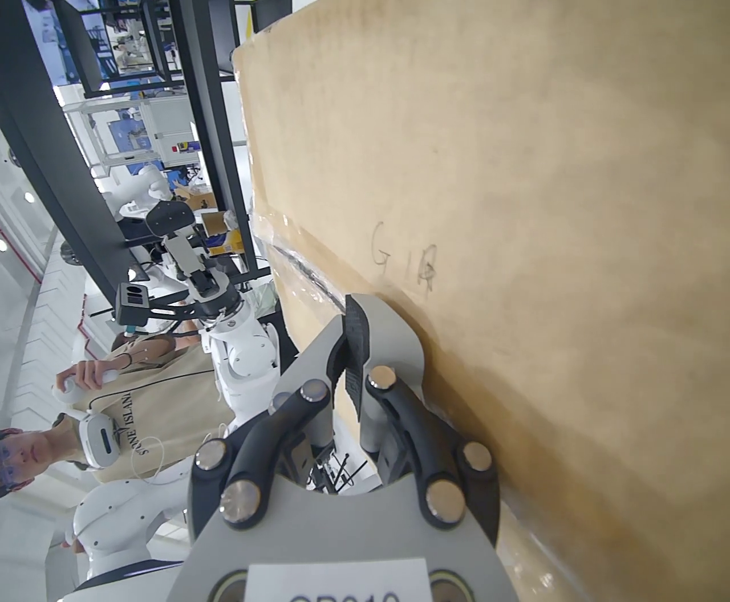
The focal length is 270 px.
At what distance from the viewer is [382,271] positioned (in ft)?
0.365

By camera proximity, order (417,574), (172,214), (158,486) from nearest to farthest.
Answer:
1. (417,574)
2. (172,214)
3. (158,486)

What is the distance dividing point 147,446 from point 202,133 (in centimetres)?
98.8

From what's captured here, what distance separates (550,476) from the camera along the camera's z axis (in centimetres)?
7.2

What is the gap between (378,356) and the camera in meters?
0.091

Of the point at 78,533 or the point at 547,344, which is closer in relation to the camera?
the point at 547,344

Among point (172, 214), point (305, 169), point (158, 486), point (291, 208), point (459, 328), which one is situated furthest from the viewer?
point (158, 486)

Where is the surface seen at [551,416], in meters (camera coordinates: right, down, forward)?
(0.048, 0.028, 0.066)

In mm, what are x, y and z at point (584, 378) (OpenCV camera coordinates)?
(48, 16, 57)

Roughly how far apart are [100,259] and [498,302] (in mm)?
785

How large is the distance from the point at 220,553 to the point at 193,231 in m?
0.412

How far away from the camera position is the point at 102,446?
811 mm

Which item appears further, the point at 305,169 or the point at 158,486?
the point at 158,486

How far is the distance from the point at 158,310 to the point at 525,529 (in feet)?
1.478

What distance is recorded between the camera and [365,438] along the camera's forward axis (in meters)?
0.090

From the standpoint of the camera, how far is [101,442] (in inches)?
31.84

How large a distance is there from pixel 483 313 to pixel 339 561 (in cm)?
6.3

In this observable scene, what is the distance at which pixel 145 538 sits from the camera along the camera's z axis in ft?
1.388

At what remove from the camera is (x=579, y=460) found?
0.063 m

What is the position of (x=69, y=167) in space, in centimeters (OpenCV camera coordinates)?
(-61.9, -29.2, 54.6)

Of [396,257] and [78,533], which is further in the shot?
[78,533]

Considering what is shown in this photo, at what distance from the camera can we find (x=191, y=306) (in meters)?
0.395

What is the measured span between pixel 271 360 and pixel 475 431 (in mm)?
433
